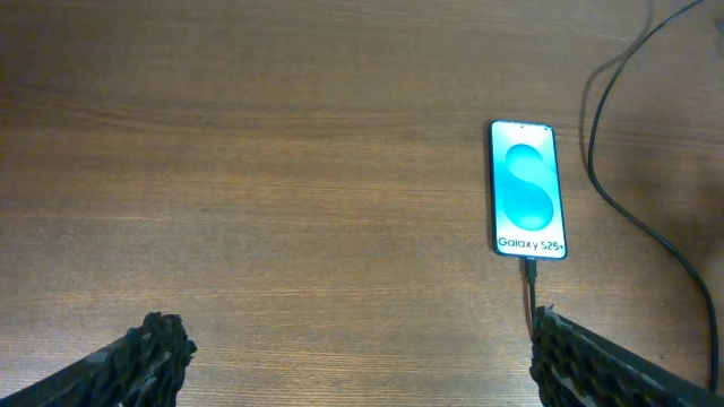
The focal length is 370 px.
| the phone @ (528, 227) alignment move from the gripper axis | 172mm to the right, then 116mm down |
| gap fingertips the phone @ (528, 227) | 332mm |
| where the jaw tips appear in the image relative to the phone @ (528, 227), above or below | below |
